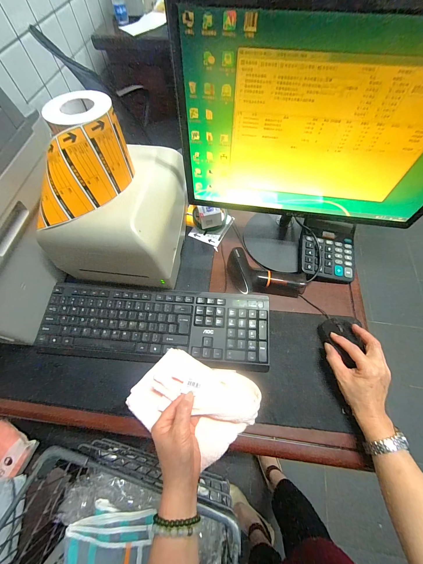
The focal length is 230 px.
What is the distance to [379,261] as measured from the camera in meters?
1.369

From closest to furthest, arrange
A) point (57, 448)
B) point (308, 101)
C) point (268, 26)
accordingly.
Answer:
point (268, 26) → point (308, 101) → point (57, 448)

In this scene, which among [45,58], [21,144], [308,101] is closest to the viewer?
[308,101]

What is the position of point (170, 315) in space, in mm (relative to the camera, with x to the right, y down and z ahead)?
(-78, 62, 428)

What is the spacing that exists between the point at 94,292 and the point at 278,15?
474mm

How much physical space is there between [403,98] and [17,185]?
1.741 feet

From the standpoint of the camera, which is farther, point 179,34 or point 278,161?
point 278,161

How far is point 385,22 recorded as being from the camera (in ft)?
0.735

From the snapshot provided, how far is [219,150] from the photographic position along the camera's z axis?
36.7cm

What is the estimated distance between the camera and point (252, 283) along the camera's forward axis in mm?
442

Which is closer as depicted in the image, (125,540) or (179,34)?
(179,34)

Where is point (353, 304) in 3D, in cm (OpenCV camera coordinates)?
(29.1, 4.6, 46.4)

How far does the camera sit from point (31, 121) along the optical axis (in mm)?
349

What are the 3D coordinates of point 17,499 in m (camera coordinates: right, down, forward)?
(-0.303, 0.341, 0.354)

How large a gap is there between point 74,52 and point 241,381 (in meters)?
1.558

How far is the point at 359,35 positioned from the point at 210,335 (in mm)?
425

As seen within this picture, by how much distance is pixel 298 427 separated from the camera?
369 millimetres

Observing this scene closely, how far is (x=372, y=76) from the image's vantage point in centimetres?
26.1

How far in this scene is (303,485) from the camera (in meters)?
0.908

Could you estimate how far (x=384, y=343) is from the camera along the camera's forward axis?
1177mm

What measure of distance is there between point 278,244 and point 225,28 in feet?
1.213

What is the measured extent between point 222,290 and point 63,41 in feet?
4.459
